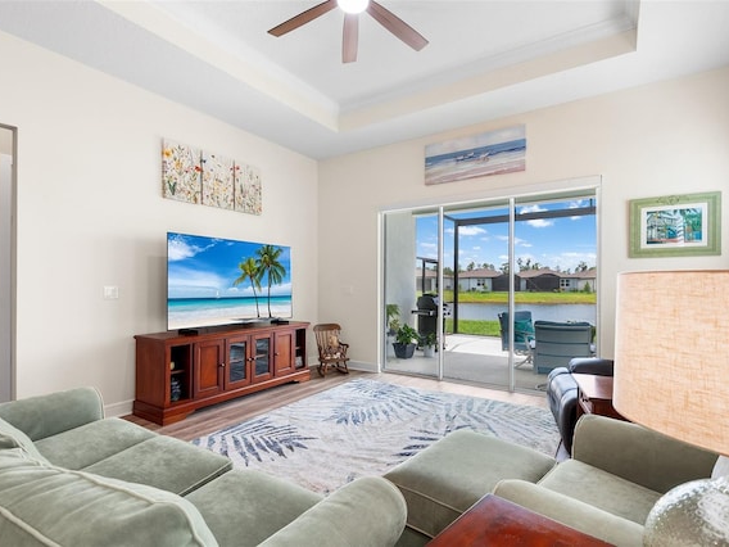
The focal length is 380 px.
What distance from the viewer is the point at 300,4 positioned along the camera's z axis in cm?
295

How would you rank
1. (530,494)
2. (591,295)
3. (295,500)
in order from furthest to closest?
(591,295) → (295,500) → (530,494)

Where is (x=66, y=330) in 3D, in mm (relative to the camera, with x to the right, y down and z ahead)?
(-2420, 464, 3162)

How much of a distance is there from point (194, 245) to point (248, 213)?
1.04 metres

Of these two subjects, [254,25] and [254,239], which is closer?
[254,25]

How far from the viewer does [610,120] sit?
3.67 metres

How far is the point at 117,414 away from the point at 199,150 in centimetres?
267

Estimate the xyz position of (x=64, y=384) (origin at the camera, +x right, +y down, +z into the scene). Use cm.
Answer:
(-243, 90, 317)

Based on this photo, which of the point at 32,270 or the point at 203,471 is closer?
the point at 203,471

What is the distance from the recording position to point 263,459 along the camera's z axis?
2.56 m

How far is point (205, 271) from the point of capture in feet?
12.5

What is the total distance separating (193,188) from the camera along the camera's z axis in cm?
405

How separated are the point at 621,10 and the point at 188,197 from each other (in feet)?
13.6

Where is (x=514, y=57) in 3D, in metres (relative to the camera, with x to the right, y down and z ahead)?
(1.37, -1.98, 3.49)

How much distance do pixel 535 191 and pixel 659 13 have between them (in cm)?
174

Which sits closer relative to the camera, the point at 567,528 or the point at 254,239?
the point at 567,528

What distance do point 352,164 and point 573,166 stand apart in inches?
110

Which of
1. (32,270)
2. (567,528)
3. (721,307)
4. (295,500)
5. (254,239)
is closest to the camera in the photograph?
(721,307)

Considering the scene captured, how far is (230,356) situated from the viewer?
12.4 feet

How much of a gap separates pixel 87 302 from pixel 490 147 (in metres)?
4.25

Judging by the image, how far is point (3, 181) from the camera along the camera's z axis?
3449 millimetres

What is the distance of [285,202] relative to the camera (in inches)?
203

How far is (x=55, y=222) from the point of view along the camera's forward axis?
3114 millimetres
